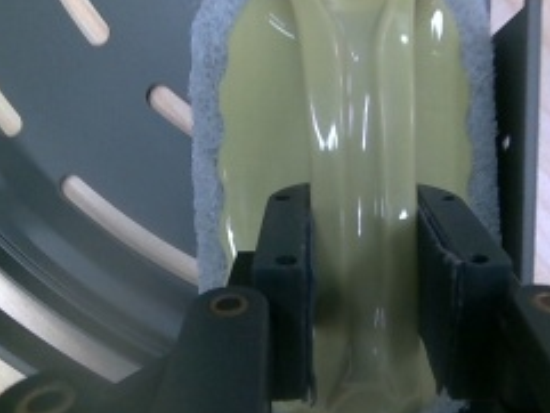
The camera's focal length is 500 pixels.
The distance from the camera to the spot at (254, 272) is 3.0 inches.
In camera coordinates, the spot at (519, 359) has a depth of 2.6 inches.
Straight-line distance, the spot at (85, 28) to the spot at (348, 67): 4.1 inches.
The scene depth at the spot at (74, 135) is 6.4 inches.
Between the spot at (85, 28) and the spot at (427, 249), the object deeper in the scene is the spot at (85, 28).
